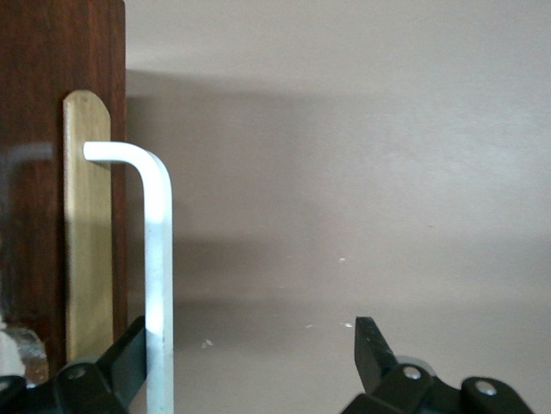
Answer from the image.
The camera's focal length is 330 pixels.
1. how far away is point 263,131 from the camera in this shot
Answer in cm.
Maybe 27.8 cm.
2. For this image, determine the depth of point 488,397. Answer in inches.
Roughly 3.7 in from the viewpoint.
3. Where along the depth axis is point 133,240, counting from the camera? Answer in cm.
The camera is 28.8 cm from point 133,240.
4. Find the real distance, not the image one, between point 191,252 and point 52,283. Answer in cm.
Best guess: 15.6 cm.
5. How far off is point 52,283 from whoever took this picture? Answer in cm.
It's roughly 13.0 cm from the lens.
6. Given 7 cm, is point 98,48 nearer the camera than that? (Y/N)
N
